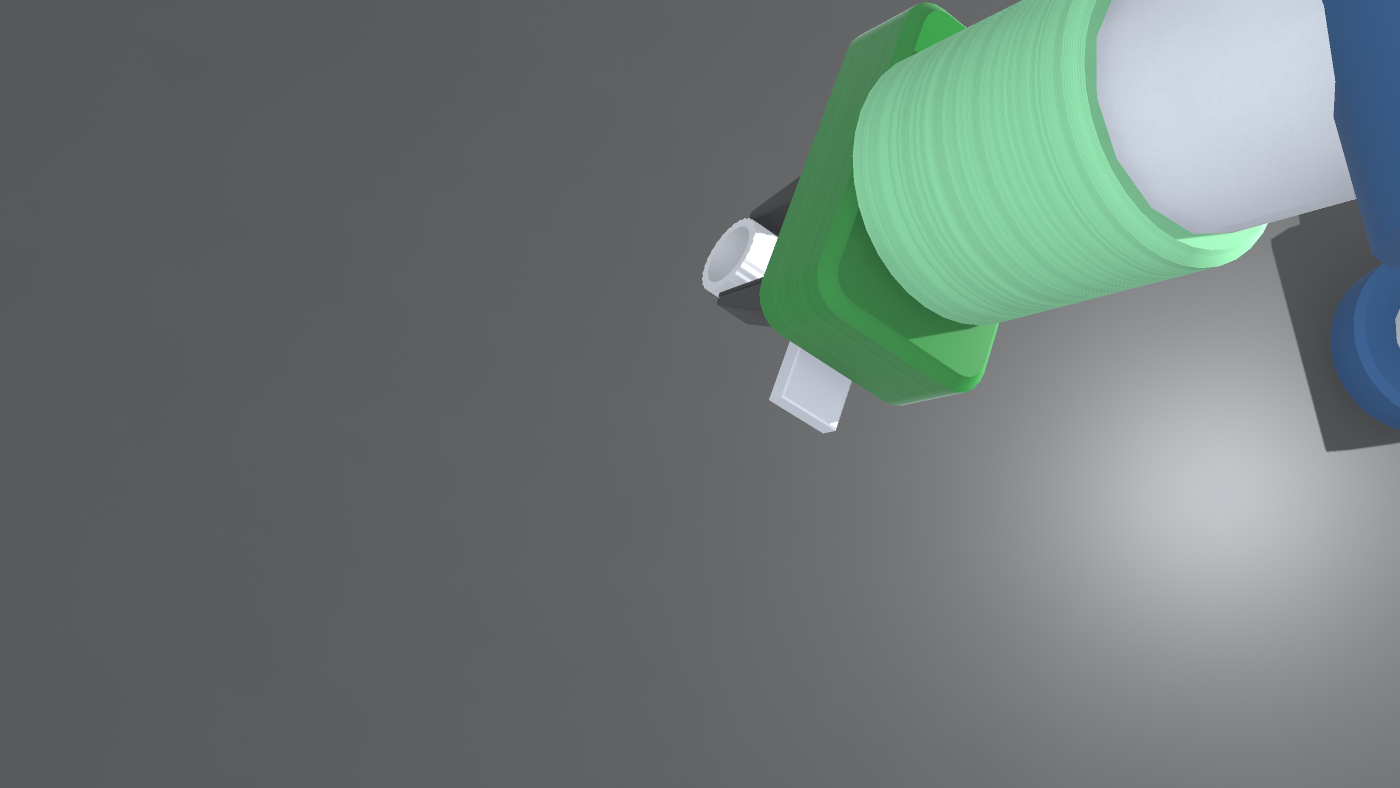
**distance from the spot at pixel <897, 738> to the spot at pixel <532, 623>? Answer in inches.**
My estimate is 7.5 inches.

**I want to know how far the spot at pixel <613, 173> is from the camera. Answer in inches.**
Roughly 31.3 inches from the viewpoint.

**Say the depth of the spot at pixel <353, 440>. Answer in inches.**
I'd say 29.9 inches.

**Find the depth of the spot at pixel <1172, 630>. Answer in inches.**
Around 29.5 inches.

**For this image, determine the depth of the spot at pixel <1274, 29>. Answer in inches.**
That's 9.8 inches.

